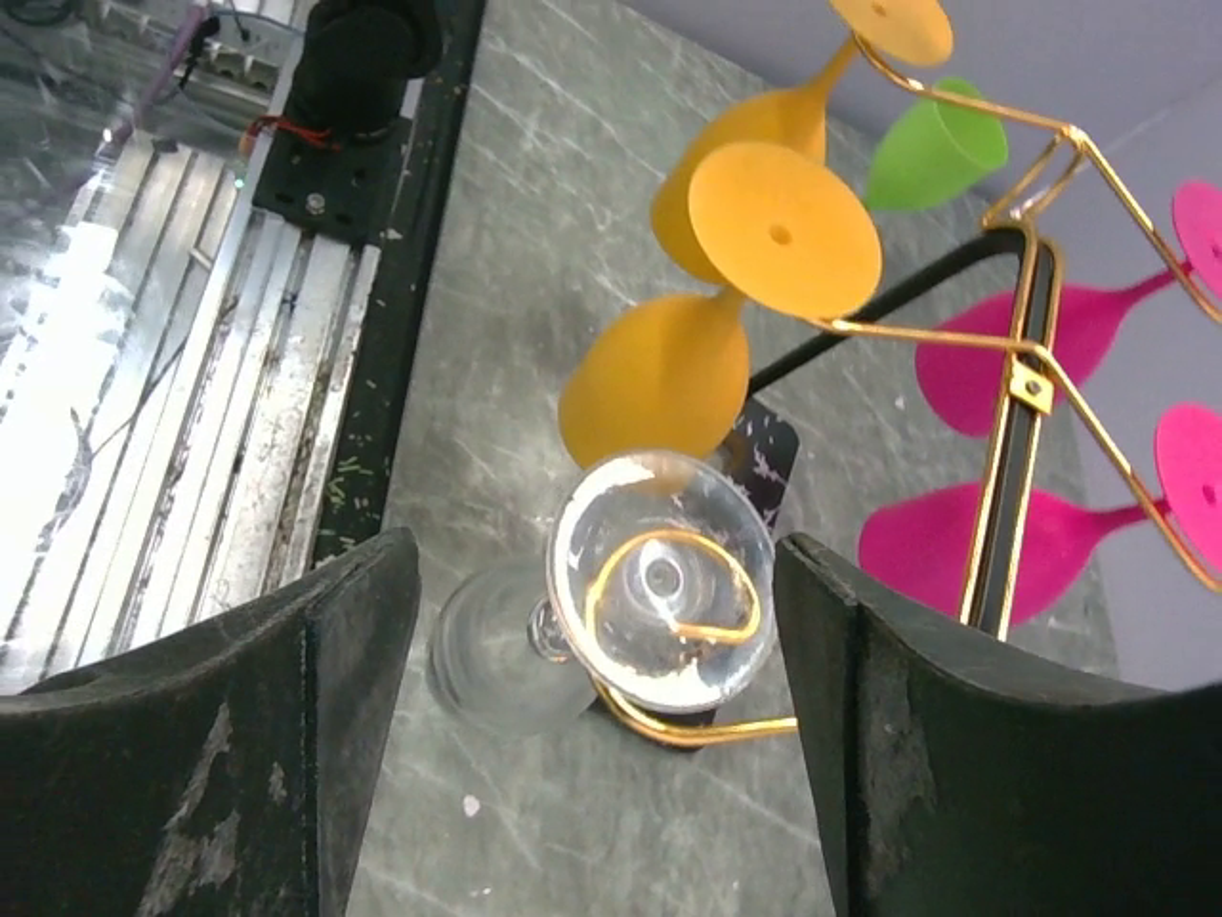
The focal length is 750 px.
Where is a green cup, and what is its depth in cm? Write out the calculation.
Pixel: (940, 148)
Endpoints: (875, 154), (1007, 154)
Size in pixels = 1007 - 875 = 132 px
True size ~ 10.1 cm
Distance from the camera = focal length * true size / size in pixels = 750 * 10.1 / 132 = 57.4 cm
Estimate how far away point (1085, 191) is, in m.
0.879
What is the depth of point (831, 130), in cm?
78.4
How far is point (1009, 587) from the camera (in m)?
0.252
